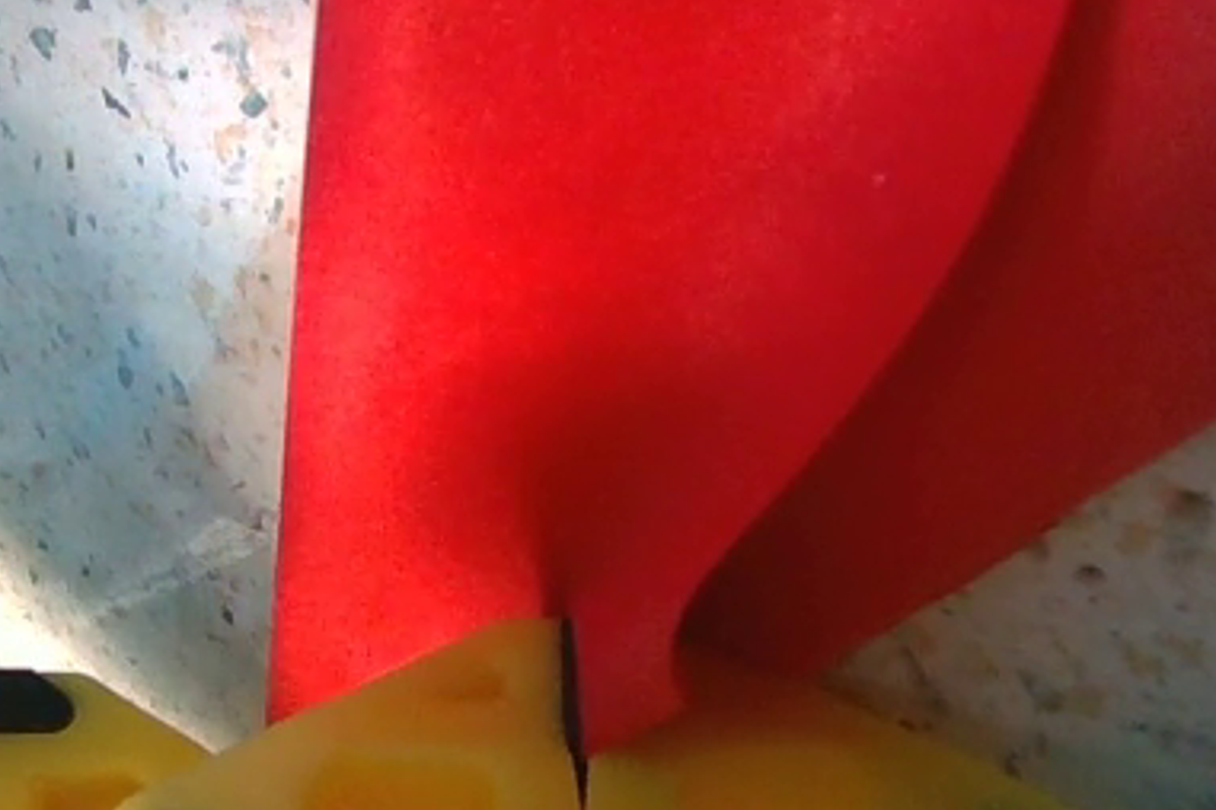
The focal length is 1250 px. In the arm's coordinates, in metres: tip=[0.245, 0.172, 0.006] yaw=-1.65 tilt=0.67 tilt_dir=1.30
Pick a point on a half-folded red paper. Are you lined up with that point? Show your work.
Half-folded red paper: at (726, 20)
Spot straight below the gripper: (602, 674)
Offset right in the picture ≈ 0.010 m
Offset up in the picture ≈ 0.051 m
Picture right, in the arm's axes = (cos(yaw), sin(yaw)) = (cos(-1.65), sin(-1.65)) = (-0.079, -0.997)
Picture up, in the arm's axes = (-sin(yaw), cos(yaw)) = (0.997, -0.079)
Move = offset right · picture right + offset up · picture up = 0.010 · (-0.079, -0.997) + 0.051 · (0.997, -0.079) = (0.050, -0.014) m
New position = tip + move = (0.245, 0.172) + (0.050, -0.014) = (0.295, 0.158) m
Distance to move = √(0.050² + (-0.014)²) = 0.052 m
Lined up (within 0.02 m)? 0.052 ≥ 0.02, so no
